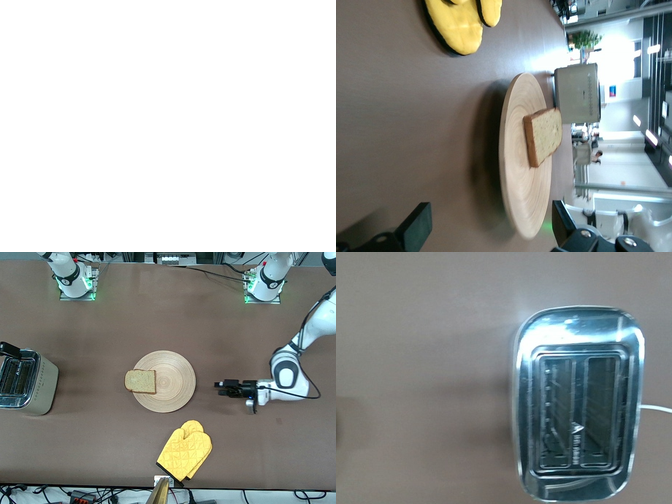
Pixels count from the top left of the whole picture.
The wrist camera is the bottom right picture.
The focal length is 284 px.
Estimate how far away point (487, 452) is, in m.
0.554
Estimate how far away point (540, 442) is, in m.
0.361
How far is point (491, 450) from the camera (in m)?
0.553
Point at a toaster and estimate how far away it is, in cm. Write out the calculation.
Location: (578, 422)
Opposite edges: (530, 317), (633, 461)
Size in pixels = √((633 − 530)² + (461 − 317)²) = 177 px
Physical size ≈ 22.8 cm
Depth = focal length × physical size / size in pixels = 284 × 22.8 / 177 = 36.6 cm
